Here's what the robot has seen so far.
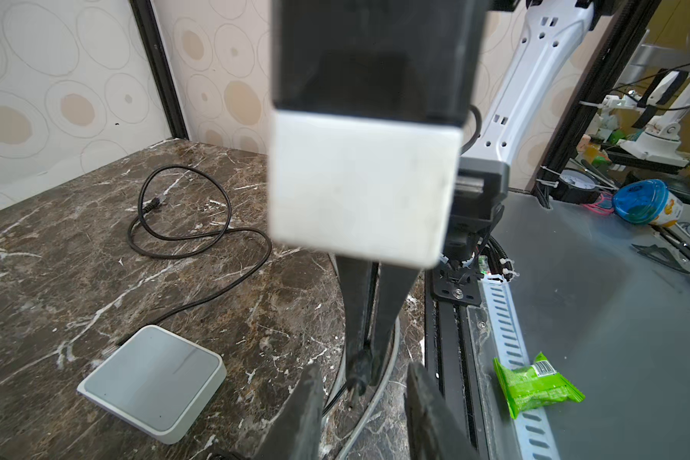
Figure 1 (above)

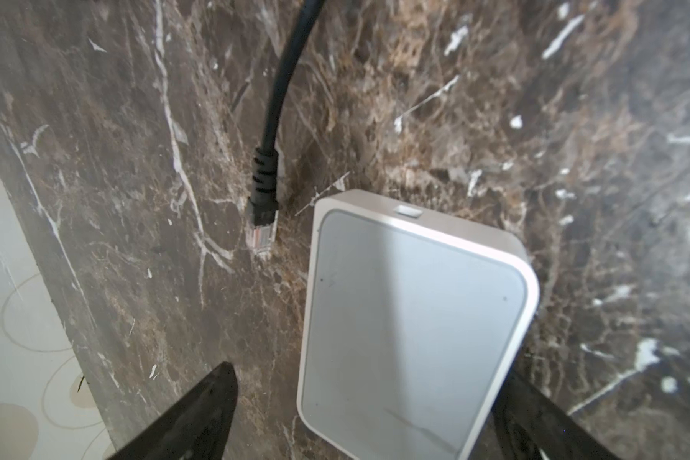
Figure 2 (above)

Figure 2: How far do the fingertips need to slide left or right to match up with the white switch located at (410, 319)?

Right 1.6 cm.

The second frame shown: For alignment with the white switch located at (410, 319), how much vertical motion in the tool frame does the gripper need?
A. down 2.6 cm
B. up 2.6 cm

B. up 2.6 cm

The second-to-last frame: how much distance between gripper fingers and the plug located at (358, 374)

1.3 cm.

